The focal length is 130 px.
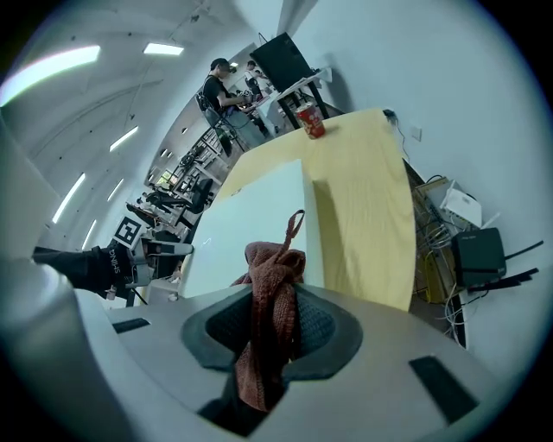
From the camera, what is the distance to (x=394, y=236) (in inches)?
4.85

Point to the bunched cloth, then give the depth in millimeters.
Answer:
(270,319), 79 millimeters

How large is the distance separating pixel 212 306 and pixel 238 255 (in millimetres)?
130

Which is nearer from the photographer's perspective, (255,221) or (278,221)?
(278,221)

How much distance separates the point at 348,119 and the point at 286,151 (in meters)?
0.204

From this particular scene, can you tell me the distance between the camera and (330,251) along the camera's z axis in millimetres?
163

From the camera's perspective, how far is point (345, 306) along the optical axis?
61 millimetres

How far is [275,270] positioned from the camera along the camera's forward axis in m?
0.093

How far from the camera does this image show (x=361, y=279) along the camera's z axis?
0.410ft

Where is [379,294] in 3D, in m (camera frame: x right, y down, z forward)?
(0.113, 0.082, 0.105)

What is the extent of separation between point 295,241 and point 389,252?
0.112 m

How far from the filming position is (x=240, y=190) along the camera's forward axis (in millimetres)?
282

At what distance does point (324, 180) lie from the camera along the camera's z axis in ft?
0.760

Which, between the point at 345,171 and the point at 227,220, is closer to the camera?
the point at 345,171

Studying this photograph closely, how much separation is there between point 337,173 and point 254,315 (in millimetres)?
246

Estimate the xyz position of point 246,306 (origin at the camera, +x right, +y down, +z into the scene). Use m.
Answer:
(-0.019, 0.061, 0.080)

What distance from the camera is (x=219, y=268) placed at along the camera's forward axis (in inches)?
7.91

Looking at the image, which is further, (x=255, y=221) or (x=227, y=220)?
(x=227, y=220)
